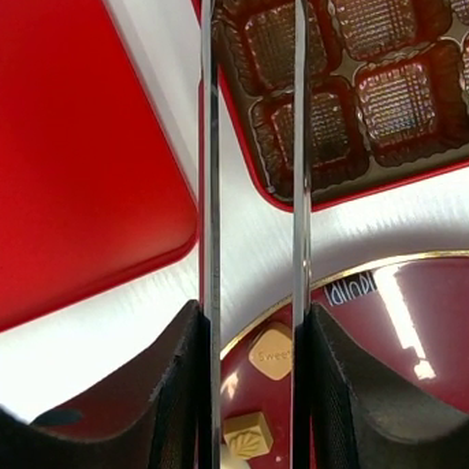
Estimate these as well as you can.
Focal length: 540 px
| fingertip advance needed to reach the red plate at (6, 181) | 13.1 cm |
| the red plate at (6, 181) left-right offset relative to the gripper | left by 13.4 cm |
